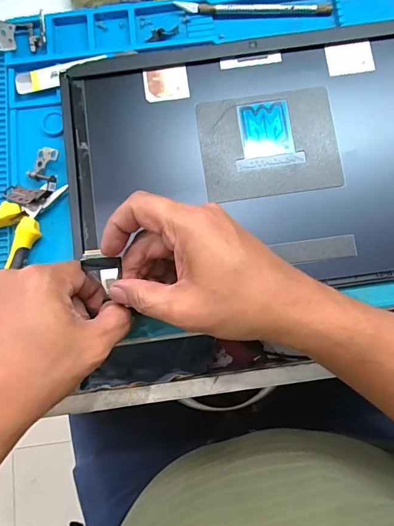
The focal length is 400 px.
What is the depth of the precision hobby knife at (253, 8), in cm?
38.8
